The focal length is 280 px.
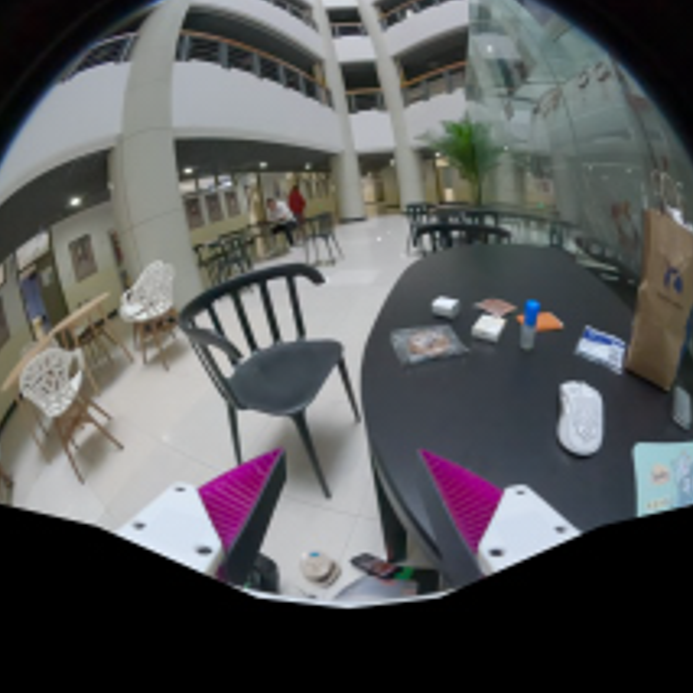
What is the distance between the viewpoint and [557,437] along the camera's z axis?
24.9 cm

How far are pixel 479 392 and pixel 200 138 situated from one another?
15.896 ft

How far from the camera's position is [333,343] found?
3.504ft

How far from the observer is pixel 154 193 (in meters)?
2.31

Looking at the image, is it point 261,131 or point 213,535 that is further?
point 261,131

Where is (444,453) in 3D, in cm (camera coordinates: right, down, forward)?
(10.3, 11.3, 27.4)

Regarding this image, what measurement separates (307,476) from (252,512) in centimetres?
118.6

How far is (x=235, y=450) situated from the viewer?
109.1cm

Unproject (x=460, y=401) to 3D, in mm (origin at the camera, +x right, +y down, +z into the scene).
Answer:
(145, 70, 338)

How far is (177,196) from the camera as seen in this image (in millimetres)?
2594

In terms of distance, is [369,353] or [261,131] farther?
[261,131]

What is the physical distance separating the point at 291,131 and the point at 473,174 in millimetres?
3779

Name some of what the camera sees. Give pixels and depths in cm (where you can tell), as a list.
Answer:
- white mouse (580,418): 23.5 cm
- brown cardboard box (665,304)
- black chair (271,339)
- dark round table (473,395): 34.5 cm

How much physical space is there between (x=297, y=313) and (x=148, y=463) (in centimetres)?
129.6

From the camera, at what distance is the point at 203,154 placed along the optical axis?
3666 millimetres

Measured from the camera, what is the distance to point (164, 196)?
96.03 inches

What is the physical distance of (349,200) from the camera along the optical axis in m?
7.09

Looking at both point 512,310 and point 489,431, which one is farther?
point 512,310
